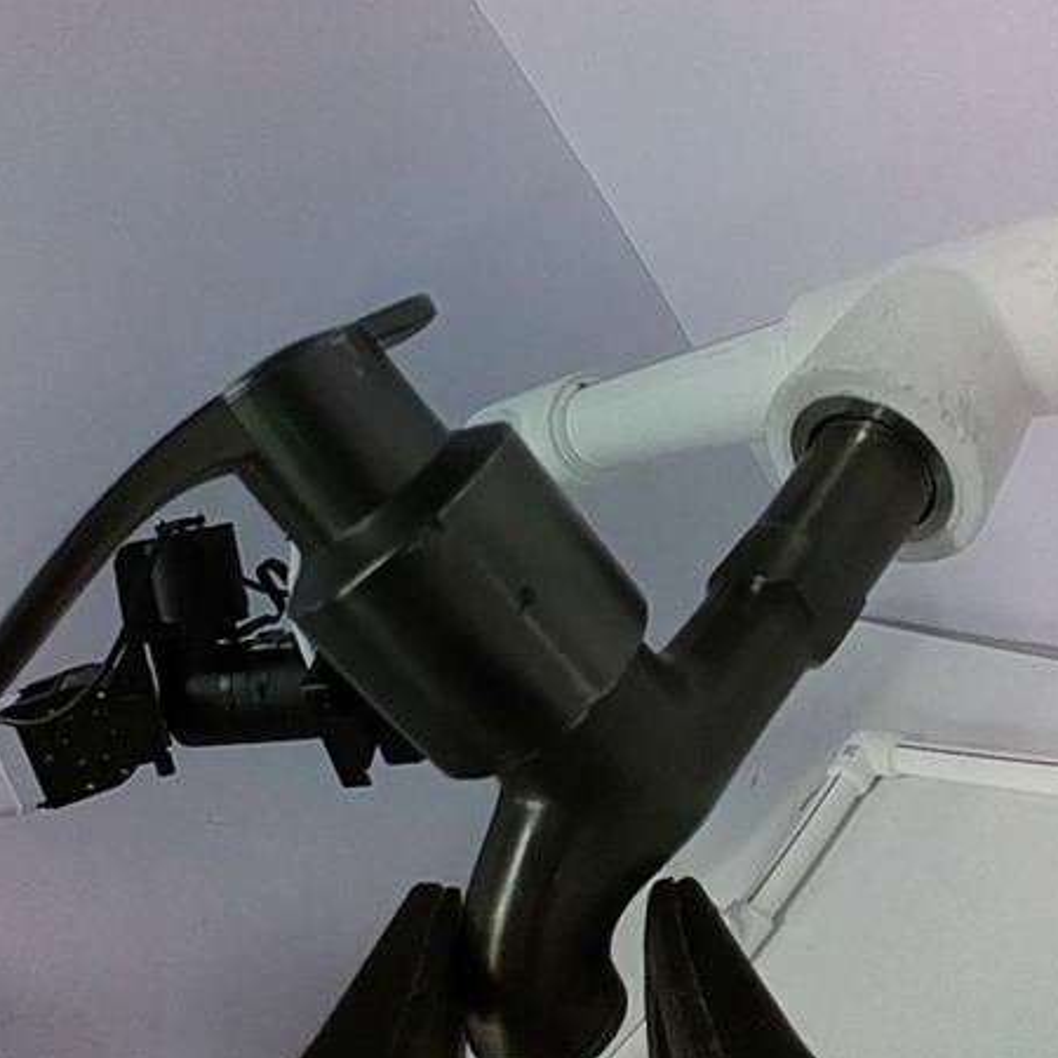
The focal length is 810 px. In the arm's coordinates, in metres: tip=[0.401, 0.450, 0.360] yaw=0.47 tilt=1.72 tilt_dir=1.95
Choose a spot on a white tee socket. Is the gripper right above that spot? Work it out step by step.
White tee socket: pixel (934, 375)
Where the gripper would land: (559, 916)
Gap right in the image ≈ 0.078 m
Gap up in the image ≈ 0.029 m
Image right, in the arm's axes = (cos(yaw), sin(yaw)) = (cos(0.47), sin(0.47)) = (0.892, 0.453)
Image up, in the arm's axes = (-sin(yaw), cos(yaw)) = (-0.453, 0.892)
Move = gap right × image right + gap up × image up = 0.078 × (0.892, 0.453) + 0.029 × (-0.453, 0.892) = (0.056, 0.061) m
New position = tip + move = (0.401, 0.450) + (0.056, 0.061) = (0.457, 0.511) m
Length of the move = √(0.056² + 0.061²) = 0.083 m
Lined up (within 0.02 m)? 0.083 ≥ 0.02, so no
